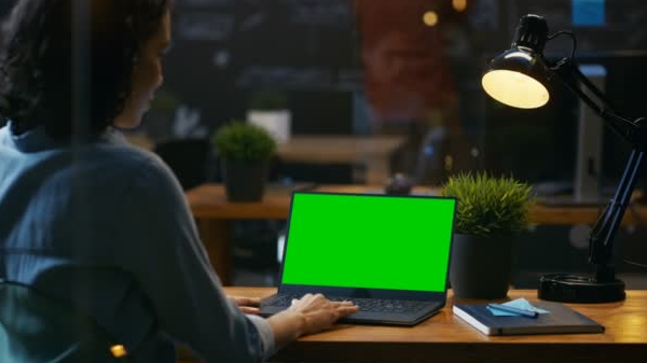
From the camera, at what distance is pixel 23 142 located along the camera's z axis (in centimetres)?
155

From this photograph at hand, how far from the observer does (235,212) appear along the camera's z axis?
3833mm

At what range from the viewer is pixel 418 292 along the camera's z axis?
2.03m

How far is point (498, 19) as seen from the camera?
581 centimetres

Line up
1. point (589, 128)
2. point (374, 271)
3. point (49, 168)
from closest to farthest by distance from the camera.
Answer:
1. point (49, 168)
2. point (374, 271)
3. point (589, 128)

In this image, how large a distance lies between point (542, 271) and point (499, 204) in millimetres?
1113

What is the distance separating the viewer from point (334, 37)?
6.56 m

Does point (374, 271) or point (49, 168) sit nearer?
point (49, 168)

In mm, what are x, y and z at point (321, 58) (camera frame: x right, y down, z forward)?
(-10, -785, 6570)

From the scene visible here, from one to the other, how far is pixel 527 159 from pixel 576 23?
1.19 m

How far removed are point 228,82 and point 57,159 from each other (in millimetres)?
5234

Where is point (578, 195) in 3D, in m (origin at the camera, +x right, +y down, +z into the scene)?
(0.92, 0.05, 3.73)

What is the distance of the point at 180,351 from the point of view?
2.11 m

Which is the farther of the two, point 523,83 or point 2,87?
point 523,83

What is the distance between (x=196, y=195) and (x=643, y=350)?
2.62 metres

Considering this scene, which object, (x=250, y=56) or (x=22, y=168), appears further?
(x=250, y=56)

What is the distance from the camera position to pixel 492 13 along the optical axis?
5826 millimetres

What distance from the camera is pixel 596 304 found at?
6.98 feet

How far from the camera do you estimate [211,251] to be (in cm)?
413

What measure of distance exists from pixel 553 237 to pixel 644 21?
3192mm

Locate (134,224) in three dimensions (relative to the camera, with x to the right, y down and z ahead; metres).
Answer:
(-0.27, 0.06, 1.46)

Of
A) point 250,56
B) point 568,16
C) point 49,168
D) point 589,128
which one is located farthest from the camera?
point 250,56

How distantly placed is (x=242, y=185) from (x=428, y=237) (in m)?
1.92
